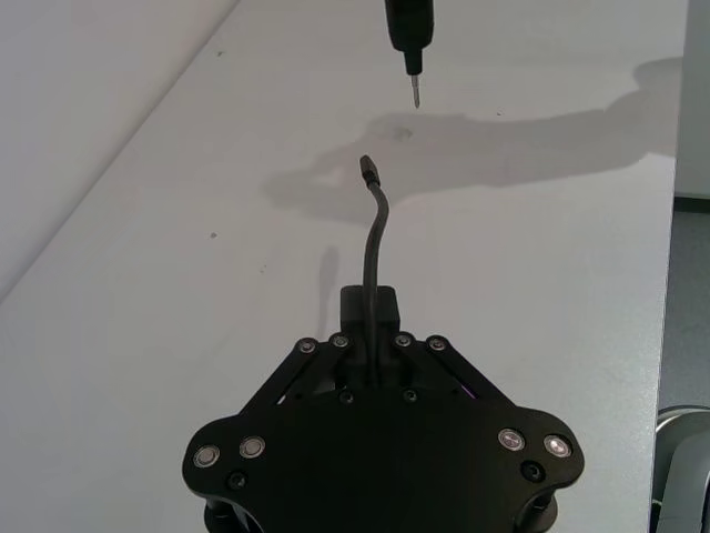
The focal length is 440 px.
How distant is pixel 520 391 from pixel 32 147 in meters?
0.445

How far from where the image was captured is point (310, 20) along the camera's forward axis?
51.2 centimetres

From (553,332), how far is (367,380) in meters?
0.171

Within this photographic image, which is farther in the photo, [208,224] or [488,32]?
[488,32]

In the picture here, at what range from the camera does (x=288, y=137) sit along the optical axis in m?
0.413

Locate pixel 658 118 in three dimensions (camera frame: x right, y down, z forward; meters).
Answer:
(0.233, -0.118, 0.333)

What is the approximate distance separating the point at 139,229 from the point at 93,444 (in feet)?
0.608

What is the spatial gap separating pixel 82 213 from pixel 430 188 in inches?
13.12

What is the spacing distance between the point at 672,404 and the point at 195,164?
101.6 cm

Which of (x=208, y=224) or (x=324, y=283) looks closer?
(x=324, y=283)

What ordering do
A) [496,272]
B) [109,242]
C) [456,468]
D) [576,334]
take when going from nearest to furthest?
1. [456,468]
2. [576,334]
3. [496,272]
4. [109,242]

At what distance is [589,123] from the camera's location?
344 millimetres

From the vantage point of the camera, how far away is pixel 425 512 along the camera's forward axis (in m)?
0.085

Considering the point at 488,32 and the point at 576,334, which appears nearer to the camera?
the point at 576,334

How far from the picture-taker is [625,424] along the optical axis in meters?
0.234

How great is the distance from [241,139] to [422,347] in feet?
1.142

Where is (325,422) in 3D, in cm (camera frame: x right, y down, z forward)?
(-0.7, 3.6, 10.5)

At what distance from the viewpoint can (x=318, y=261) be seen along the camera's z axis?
33.3cm

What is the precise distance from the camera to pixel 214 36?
539 mm

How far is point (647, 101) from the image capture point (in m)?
0.343

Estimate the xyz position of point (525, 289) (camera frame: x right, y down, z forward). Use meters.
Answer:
(0.111, 0.012, 0.286)

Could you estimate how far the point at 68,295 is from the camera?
1.218ft

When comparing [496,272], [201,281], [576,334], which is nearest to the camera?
[576,334]
